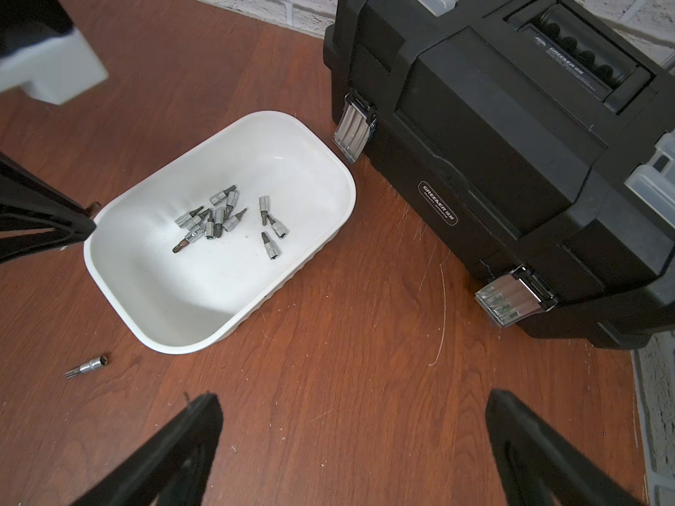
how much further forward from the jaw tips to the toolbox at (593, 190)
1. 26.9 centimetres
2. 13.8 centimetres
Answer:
2
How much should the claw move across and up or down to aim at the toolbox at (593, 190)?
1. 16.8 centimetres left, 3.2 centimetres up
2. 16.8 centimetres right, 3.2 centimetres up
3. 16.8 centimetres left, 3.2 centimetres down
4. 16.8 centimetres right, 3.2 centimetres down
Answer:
2
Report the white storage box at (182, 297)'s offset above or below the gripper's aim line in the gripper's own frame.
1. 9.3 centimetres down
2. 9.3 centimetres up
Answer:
1
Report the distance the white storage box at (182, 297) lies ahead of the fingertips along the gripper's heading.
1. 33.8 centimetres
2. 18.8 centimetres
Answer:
2
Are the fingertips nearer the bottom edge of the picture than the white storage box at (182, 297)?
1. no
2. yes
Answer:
2
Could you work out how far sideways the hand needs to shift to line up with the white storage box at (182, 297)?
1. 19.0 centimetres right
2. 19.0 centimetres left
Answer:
2
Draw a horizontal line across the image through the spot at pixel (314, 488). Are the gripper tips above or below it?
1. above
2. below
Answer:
1
